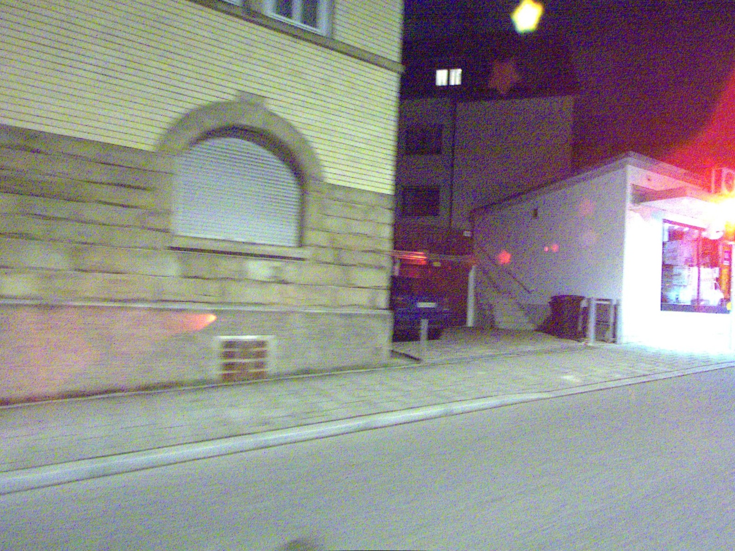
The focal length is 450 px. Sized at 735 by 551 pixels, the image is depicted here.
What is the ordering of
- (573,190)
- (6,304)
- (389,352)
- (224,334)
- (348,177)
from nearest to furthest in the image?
(6,304), (224,334), (348,177), (389,352), (573,190)

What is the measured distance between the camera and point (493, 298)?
583 inches

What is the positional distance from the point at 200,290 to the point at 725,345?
424 inches

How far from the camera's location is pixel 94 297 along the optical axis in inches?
209

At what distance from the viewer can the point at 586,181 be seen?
38.1 ft

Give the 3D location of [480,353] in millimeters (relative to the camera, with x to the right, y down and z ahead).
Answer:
(2043, 1355, 8086)

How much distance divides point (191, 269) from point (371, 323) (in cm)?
274

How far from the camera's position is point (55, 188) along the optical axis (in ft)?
16.7

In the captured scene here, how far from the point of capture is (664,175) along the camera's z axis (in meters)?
11.3

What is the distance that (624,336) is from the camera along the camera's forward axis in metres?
10.4

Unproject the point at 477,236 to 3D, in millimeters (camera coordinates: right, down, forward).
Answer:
(4317, -1481, 17641)

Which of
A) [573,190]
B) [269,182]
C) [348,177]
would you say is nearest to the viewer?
[269,182]

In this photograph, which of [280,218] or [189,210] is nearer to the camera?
[189,210]

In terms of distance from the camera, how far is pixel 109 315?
533 centimetres

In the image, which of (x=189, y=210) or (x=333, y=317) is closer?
(x=189, y=210)

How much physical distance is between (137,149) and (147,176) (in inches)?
12.2

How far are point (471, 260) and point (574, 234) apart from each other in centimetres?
396

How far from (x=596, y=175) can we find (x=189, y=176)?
9.77m

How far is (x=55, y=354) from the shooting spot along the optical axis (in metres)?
5.09

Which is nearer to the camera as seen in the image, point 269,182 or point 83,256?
point 83,256

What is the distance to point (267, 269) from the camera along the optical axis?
6.23 metres

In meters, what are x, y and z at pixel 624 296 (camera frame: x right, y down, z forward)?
(6.08, 0.47, 10.48)

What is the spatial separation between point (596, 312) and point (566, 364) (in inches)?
158
